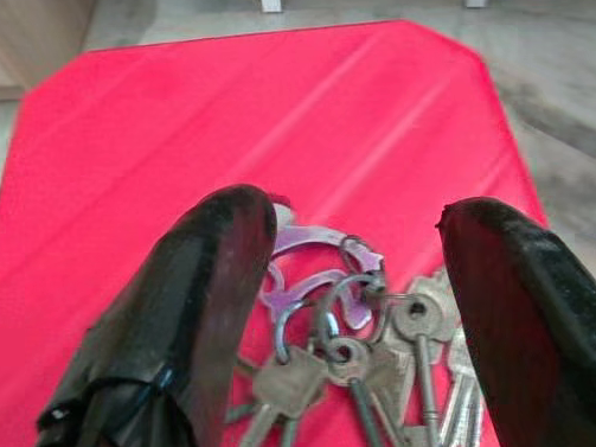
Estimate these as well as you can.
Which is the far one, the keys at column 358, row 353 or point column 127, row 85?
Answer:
point column 127, row 85
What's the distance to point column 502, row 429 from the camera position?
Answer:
Around 2.8 inches.
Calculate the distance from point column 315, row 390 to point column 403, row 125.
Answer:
My estimate is 5.6 inches.
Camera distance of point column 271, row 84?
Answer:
It's 10.4 inches away.
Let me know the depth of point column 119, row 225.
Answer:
Roughly 9.2 inches.
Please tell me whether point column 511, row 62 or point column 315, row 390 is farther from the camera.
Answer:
Point column 511, row 62, it's more distant.
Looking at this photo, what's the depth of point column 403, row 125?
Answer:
Roughly 9.4 inches.
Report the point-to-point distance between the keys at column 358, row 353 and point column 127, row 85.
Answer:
Roughly 8.0 inches.
